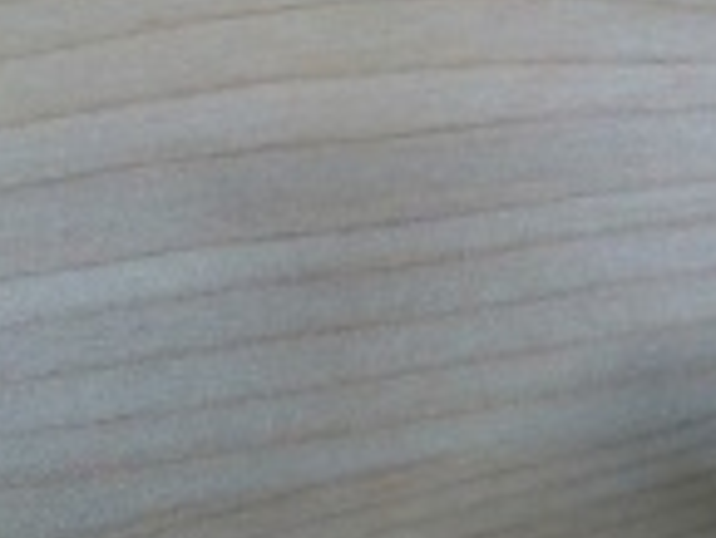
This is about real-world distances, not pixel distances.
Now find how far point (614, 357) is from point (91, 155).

56 millimeters

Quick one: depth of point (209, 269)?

107 millimeters

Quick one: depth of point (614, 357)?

110 millimeters

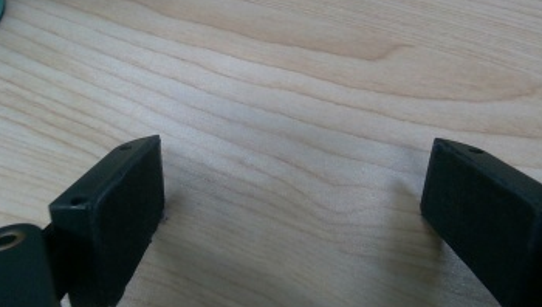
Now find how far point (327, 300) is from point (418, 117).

68 millimeters

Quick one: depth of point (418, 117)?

118 millimeters

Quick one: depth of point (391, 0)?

143 millimeters

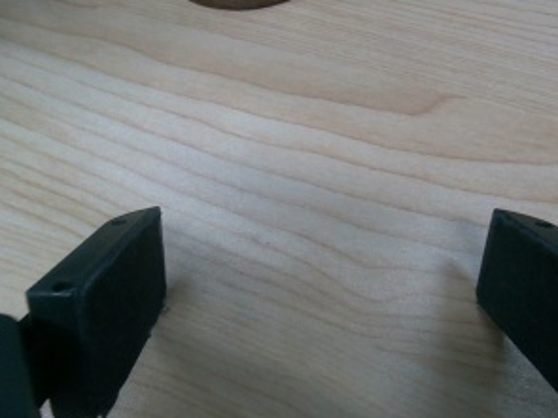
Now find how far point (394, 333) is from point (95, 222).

84 millimeters

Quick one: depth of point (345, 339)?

97 millimeters

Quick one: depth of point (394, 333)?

97 millimeters

